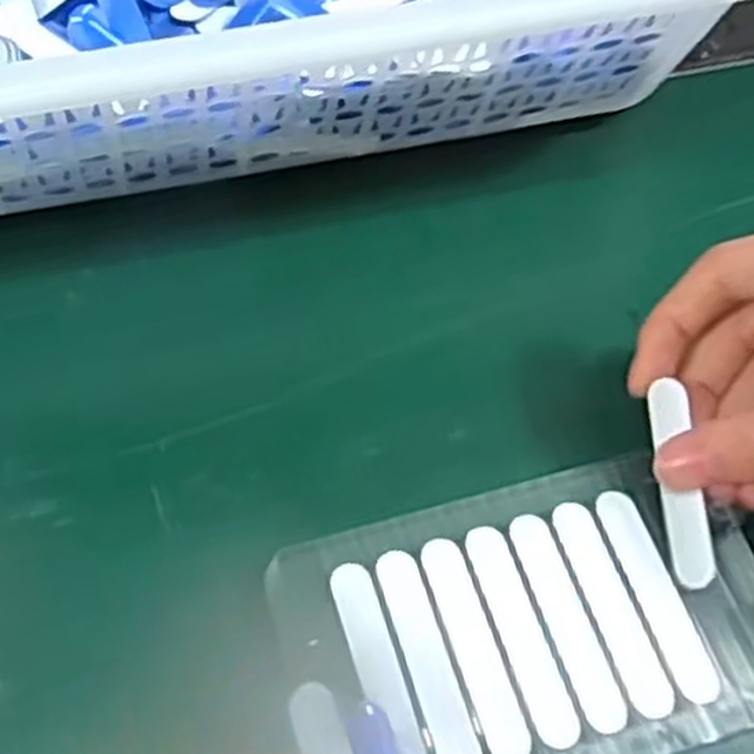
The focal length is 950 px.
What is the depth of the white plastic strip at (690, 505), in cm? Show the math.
Edge pixels: (661, 378), (699, 591)
Actual size ≈ 5.5 cm
Size in pixels = √((699 - 661)² + (591 - 378)²) = 216 px
Depth = focal length · actual size / size in pixels = 950 · 5.5 / 216 = 24.2 cm
